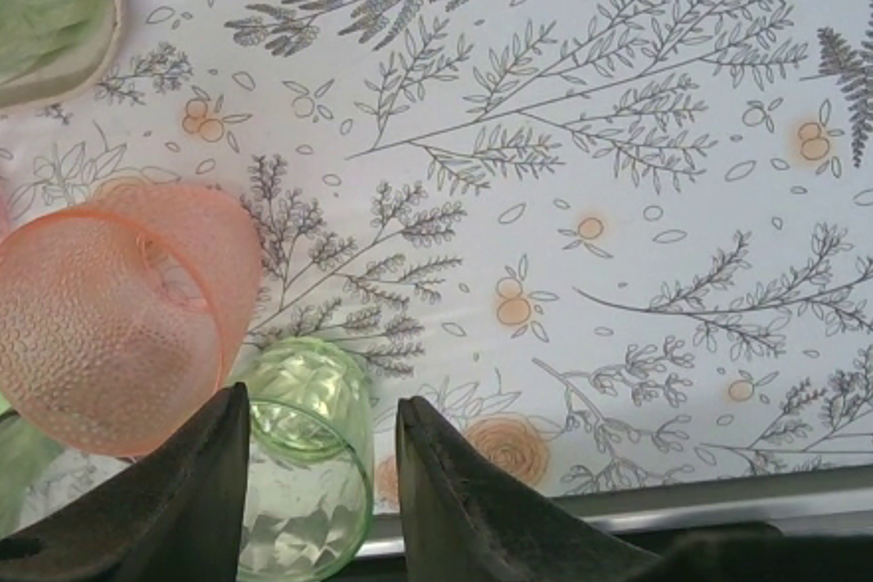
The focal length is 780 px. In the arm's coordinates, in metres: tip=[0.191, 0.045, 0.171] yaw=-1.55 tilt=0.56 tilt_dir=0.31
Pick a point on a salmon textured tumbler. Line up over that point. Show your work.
Salmon textured tumbler: pixel (119, 333)
Spot straight below the gripper: (401, 224)
Error right in the picture: about -0.100 m
Error up in the picture: about -0.036 m
Picture right, in the arm's axes = (cos(yaw), sin(yaw)) = (cos(-1.55), sin(-1.55)) = (0.021, -1.000)
Picture up, in the arm's axes = (-sin(yaw), cos(yaw)) = (1.000, 0.021)
Move = error right * picture right + error up * picture up = -0.100 * (0.021, -1.000) + (-0.036) * (1.000, 0.021) = (-0.038, 0.099) m
Target = tip + move = (0.191, 0.045) + (-0.038, 0.099) = (0.153, 0.144) m
Length of the move = sqrt((-0.038)^2 + 0.099^2) = 0.106 m
Lined up to begin with (within 0.02 m)? 0.106 >= 0.02, so no
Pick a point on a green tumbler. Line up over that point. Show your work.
Green tumbler: pixel (307, 452)
Spot straight below the gripper: (401, 224)
Error right in the picture: about -0.037 m
Error up in the picture: about -0.102 m
Picture right, in the arm's axes = (cos(yaw), sin(yaw)) = (cos(-1.55), sin(-1.55)) = (0.021, -1.000)
Picture up, in the arm's axes = (-sin(yaw), cos(yaw)) = (1.000, 0.021)
Move = error right * picture right + error up * picture up = -0.037 * (0.021, -1.000) + (-0.102) * (1.000, 0.021) = (-0.103, 0.035) m
Target = tip + move = (0.191, 0.045) + (-0.103, 0.035) = (0.088, 0.080) m
Length of the move = sqrt((-0.103)^2 + 0.035^2) = 0.109 m
Lined up to begin with (within 0.02 m)? 0.109 >= 0.02, so no
